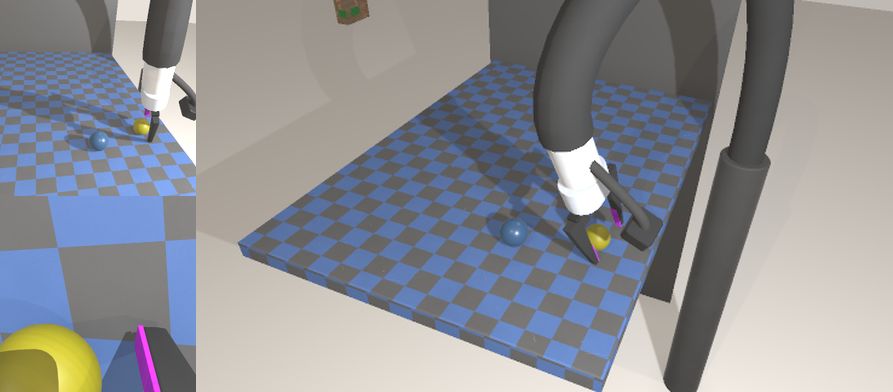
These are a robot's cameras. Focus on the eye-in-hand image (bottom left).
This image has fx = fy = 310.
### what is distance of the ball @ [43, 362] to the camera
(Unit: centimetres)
9.0 cm

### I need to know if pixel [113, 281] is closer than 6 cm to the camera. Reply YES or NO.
NO

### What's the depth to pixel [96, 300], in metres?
0.110 m

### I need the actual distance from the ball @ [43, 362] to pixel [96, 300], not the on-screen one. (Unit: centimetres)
3.1 cm

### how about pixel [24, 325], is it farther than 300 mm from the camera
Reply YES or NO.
NO

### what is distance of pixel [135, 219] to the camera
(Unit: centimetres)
9.3 cm

